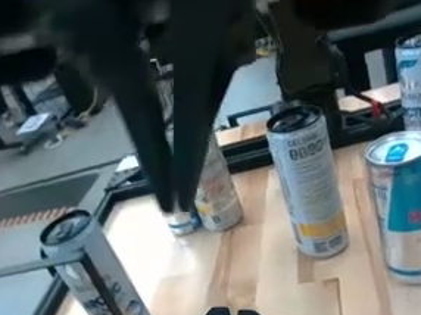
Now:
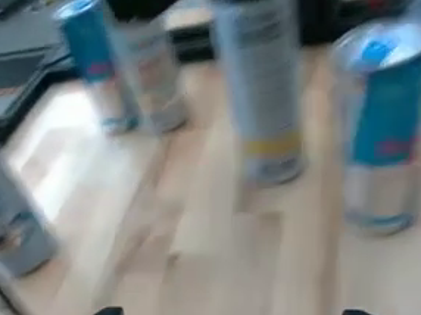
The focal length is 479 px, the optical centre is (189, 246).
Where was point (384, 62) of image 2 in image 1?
[404, 159]
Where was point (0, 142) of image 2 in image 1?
hidden
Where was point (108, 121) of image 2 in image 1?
[176, 225]
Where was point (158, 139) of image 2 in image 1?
[220, 235]
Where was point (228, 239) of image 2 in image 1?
[299, 303]
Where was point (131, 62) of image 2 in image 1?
hidden
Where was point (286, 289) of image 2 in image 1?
out of view
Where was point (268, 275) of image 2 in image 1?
out of view
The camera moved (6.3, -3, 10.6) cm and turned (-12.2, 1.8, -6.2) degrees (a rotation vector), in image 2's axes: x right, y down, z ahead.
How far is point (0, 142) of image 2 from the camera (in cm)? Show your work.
Same point in image 1: hidden, so can't triangulate
Depth by eye ≈ 59.3 cm
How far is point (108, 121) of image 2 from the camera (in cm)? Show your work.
Same point in image 1: (176, 225)
Lens distortion: small
Without the rotation = (176, 225) rotated by (12.2, -1.8, 6.2) degrees = (168, 118)
Shift in x = 168 − 108 = 60 px
Pixels from centre = 168 − 189 = -21 px
Depth = (focal length × move right − pixels from centre × move ahead) ÷ shift = (479 × 6.3 − (-21) × 10.6) ÷ 60 = (3017.7 − (-222.6)) ÷ 60 = 3240.3 ÷ 60 = 54.0 cm
